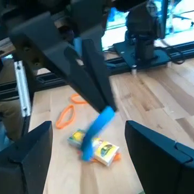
**How far is it, along the gripper's heading, from the fingertips to the yellow oblong pack at pixel (98, 150) in inches? Return JSON.**
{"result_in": 6.4}

**Must the jaws be moved left so they line up with the yellow oblong pack at pixel (98, 150)? Return JSON.**
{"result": false}

**Looking at this wrist-camera photo, should the end effector go up or down to be pointed right at the yellow oblong pack at pixel (98, 150)? Return JSON.**
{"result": "down"}

